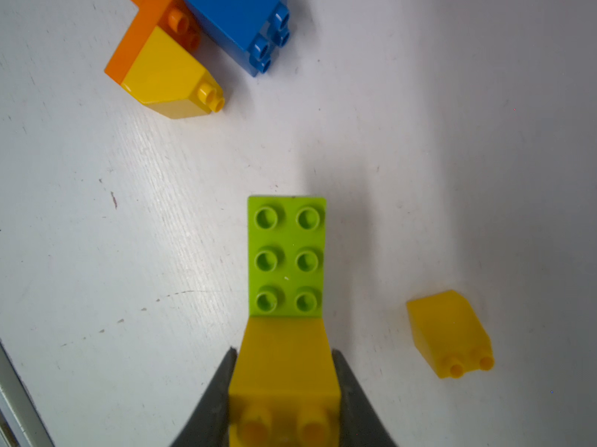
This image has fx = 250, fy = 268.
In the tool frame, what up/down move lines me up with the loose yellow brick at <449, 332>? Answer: Move 30mm down.
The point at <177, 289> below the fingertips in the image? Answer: No.
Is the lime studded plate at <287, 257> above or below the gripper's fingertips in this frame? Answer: In the frame, the lime studded plate at <287, 257> is above the gripper's fingertips.
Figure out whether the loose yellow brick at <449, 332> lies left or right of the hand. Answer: Easy: right.
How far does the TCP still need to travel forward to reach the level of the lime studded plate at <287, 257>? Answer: Approximately 22mm.
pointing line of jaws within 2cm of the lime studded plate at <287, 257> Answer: no
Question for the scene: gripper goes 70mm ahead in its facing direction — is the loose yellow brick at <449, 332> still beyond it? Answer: no
